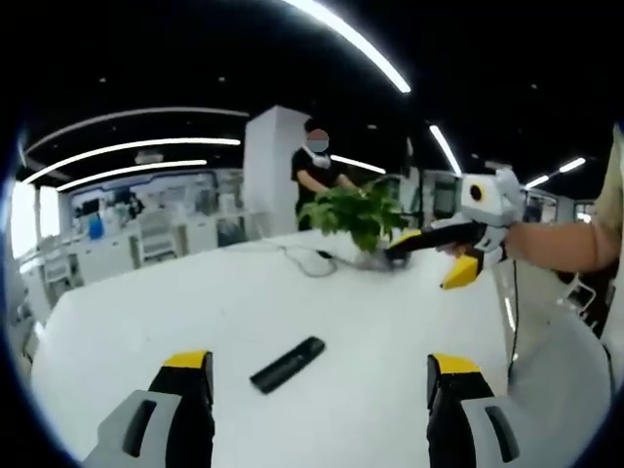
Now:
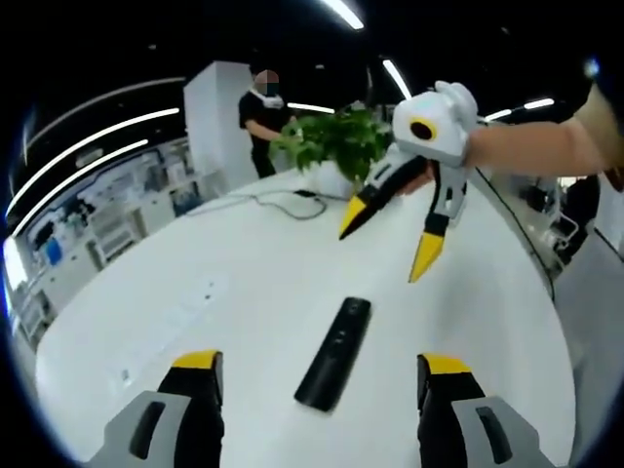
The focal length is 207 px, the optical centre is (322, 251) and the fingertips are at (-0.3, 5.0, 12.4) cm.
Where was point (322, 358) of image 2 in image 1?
[280, 364]
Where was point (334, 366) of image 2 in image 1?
[285, 371]
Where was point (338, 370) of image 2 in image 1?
[286, 375]
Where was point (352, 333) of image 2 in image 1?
[306, 359]
